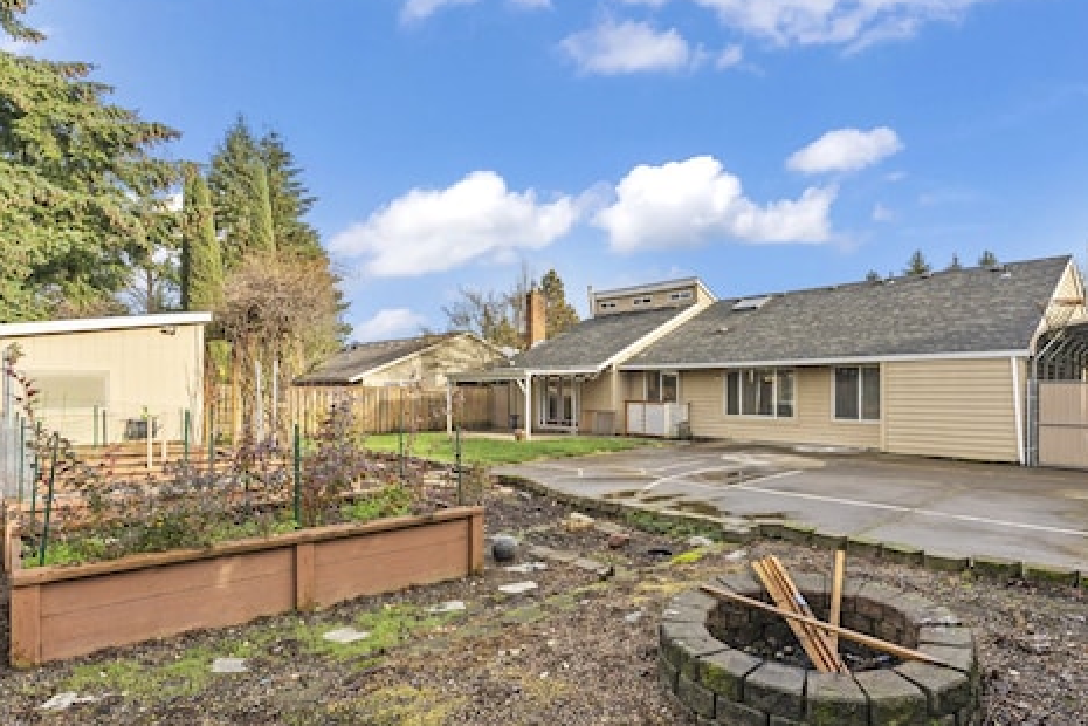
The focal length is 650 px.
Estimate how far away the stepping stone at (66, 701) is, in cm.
330.5
